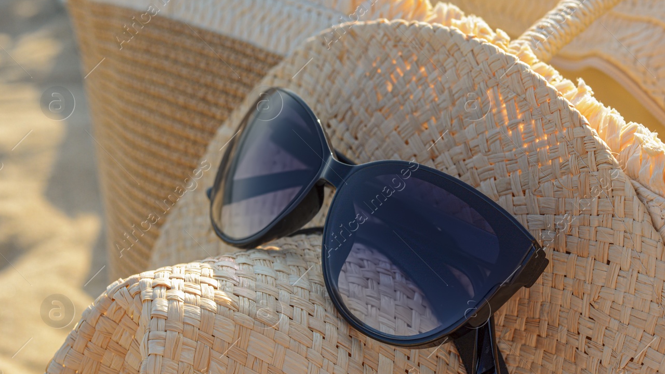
I need the width of the sunglasses right lens at (415, 250).

6.1 cm

What's the depth of the sunglasses right lens at (415, 250) in this frame?

29.1 cm

Camera distance of the sunglasses at (377, 230)?

29.8 cm

